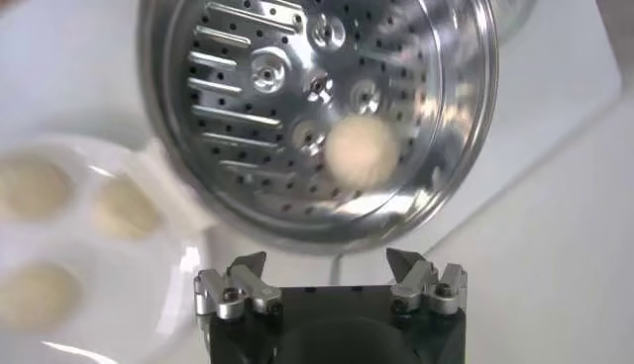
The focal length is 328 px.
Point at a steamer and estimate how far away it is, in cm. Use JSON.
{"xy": [317, 119], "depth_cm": 32.6}
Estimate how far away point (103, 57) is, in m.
0.402
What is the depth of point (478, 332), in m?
0.602
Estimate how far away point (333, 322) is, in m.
0.136
